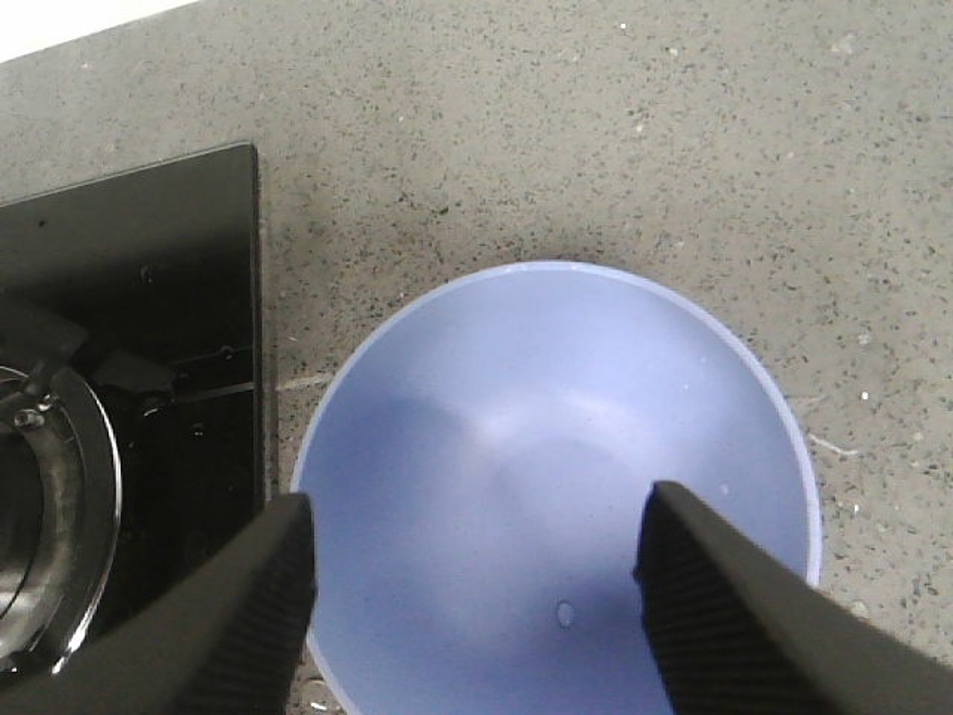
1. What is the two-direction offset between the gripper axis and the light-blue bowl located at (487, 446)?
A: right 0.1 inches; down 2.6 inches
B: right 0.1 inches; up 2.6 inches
A
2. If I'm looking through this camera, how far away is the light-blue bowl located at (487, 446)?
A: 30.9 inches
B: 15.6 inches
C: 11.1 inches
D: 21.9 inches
C
